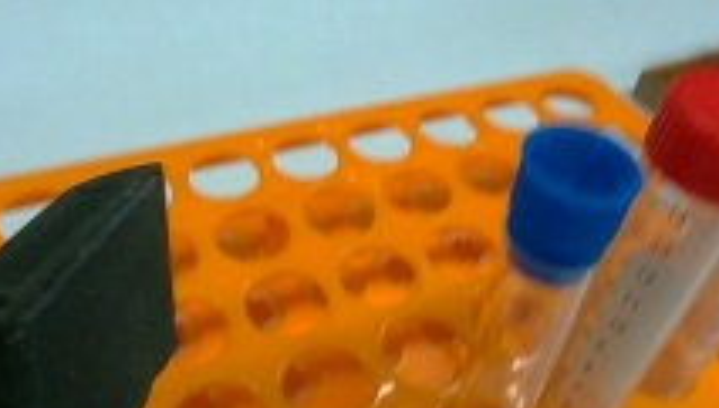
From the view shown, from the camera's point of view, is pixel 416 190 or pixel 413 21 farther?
pixel 413 21

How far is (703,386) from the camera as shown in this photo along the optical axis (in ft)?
0.509

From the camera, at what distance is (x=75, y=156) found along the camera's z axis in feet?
0.861

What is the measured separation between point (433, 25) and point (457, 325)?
8.84 inches

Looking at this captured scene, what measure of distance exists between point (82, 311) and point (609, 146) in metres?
0.068

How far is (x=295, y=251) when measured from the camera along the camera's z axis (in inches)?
6.81

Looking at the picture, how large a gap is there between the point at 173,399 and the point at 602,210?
9.1 cm

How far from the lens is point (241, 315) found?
0.158m

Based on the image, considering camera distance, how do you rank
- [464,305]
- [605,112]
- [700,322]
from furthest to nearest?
[605,112]
[464,305]
[700,322]

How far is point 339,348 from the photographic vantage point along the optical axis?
0.154 meters

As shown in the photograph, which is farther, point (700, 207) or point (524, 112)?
point (524, 112)

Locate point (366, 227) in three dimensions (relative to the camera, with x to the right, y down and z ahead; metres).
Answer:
(0.002, 0.006, 0.185)

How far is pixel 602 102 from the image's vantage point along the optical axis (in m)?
0.233

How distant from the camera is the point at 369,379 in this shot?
15.0cm

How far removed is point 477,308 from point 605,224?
7.7 cm

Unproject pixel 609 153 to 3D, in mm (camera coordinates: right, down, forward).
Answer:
(34, -7, 97)

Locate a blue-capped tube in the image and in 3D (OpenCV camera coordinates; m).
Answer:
(565, 217), at (0.026, 0.002, 0.091)

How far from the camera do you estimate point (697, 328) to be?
0.138 metres
